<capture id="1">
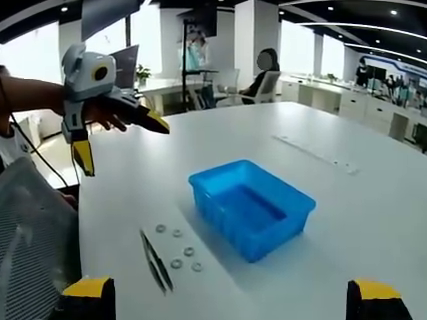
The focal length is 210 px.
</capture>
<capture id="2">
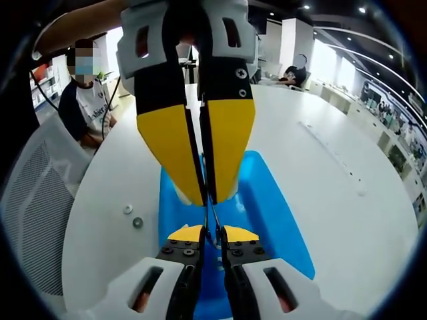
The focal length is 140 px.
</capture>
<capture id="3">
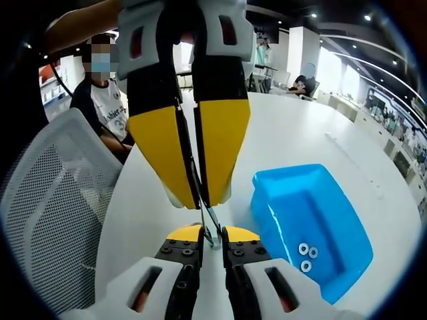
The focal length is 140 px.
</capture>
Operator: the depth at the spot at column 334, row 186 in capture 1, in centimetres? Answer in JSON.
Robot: {"estimate_cm": 39.0}
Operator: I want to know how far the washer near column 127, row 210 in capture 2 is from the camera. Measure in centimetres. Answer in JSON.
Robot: {"estimate_cm": 16.3}
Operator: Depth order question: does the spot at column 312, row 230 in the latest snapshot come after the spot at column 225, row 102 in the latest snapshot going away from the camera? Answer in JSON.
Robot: {"estimate": true}
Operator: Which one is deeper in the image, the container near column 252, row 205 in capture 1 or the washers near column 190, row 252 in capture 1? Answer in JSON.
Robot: {"estimate": "container"}
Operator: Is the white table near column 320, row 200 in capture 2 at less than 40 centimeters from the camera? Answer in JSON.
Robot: {"estimate": true}
